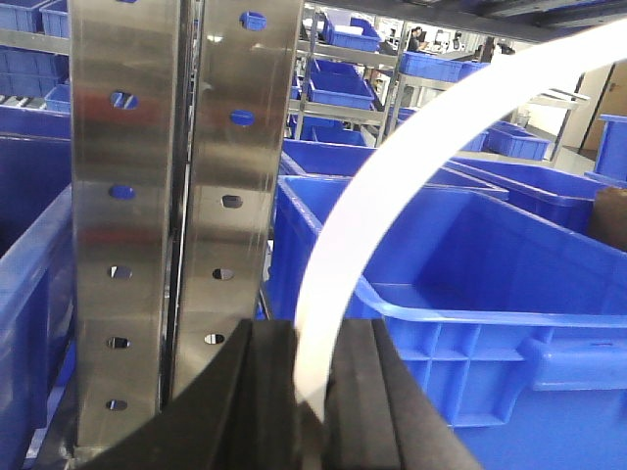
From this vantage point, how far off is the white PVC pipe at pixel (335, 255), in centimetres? Around 9.9 cm
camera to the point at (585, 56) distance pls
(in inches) Around 3.7 in
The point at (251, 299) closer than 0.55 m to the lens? Yes
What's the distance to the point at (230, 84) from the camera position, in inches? Around 9.6 in
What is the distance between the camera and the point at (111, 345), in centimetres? Around 28.5 cm
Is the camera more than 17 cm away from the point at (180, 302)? Yes
